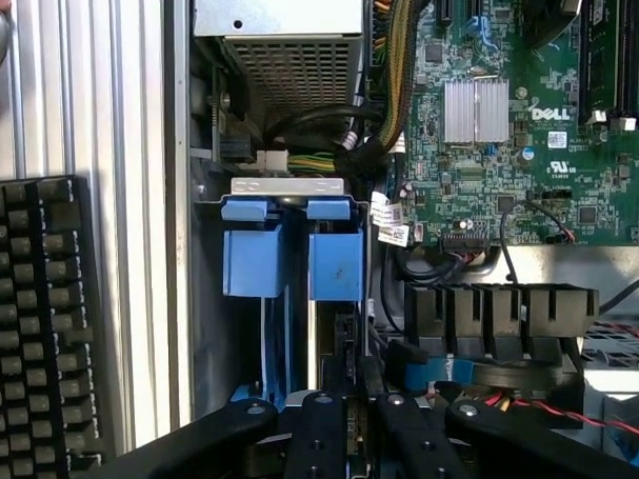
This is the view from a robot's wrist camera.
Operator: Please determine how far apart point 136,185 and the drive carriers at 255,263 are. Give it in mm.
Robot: About 211 millimetres.
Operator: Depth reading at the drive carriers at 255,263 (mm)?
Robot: About 164 millimetres.
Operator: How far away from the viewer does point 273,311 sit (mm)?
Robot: About 196 millimetres.
